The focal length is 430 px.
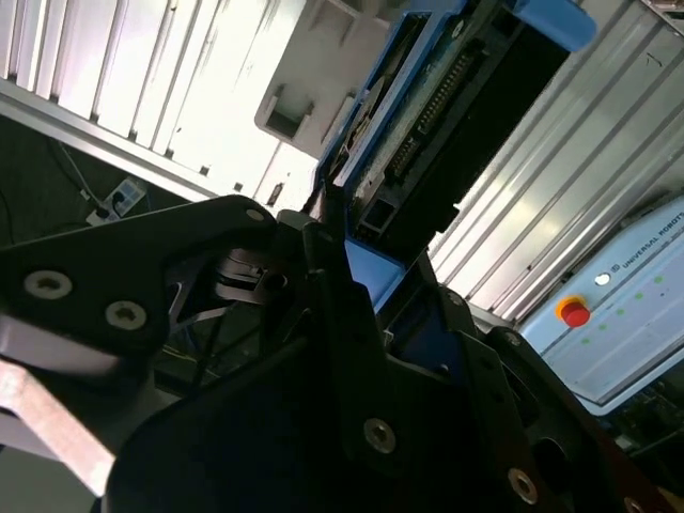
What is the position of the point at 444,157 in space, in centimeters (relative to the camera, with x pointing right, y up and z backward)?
(2.9, 2.7, -11.7)

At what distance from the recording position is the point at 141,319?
0.068m

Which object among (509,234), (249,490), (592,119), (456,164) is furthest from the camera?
(509,234)

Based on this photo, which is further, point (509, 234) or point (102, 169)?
point (102, 169)

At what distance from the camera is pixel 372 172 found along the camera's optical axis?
0.441ft

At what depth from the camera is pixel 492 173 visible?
46.5 centimetres

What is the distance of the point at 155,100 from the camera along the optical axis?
0.426m

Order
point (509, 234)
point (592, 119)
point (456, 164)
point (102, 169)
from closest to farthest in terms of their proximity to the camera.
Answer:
point (456, 164) → point (592, 119) → point (509, 234) → point (102, 169)

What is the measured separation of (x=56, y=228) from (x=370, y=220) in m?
1.609

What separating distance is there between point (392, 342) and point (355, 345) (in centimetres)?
5.4

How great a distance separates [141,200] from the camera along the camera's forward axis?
4.455 ft

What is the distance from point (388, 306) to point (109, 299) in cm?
8.9

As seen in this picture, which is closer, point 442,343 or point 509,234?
point 442,343

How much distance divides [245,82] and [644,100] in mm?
403

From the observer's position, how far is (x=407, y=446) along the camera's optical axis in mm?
64

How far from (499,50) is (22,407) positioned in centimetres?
12.3

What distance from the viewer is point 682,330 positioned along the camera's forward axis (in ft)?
1.772

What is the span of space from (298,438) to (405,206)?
0.253 ft

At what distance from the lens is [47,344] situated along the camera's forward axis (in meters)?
0.061

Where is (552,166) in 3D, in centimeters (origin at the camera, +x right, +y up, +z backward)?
(23.1, 9.7, -46.0)

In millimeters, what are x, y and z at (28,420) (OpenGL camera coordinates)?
(-49, -26, -65)

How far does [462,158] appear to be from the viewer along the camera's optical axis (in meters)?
0.116
